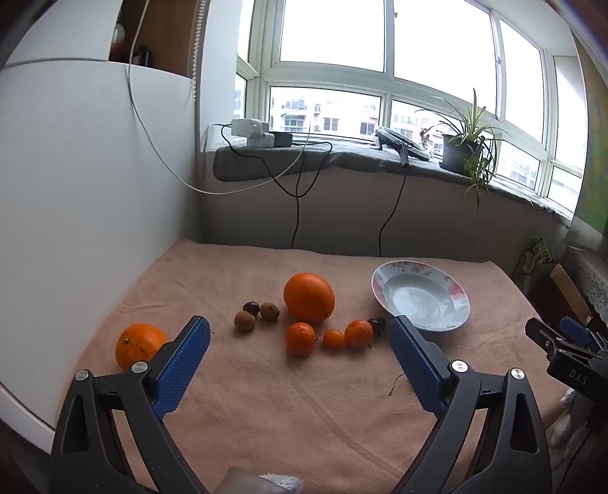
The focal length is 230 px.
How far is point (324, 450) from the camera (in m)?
0.16
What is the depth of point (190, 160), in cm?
50.6
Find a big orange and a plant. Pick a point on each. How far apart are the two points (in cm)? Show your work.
Big orange: at (309, 297), depth ≈ 29.6 cm
Plant: at (480, 167), depth ≈ 41.8 cm
Difference in the image plane ≈ 50.9 cm
Depth difference = 41.8 - 29.6 = 12.2 cm
Distance = √(difference in the image plane² + depth difference²) = √(50.9² + 12.2²) = 52.3 cm
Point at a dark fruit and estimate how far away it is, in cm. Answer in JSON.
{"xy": [252, 307], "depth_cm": 32.0}
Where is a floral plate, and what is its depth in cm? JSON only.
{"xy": [410, 288], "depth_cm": 38.3}
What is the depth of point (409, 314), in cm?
33.0
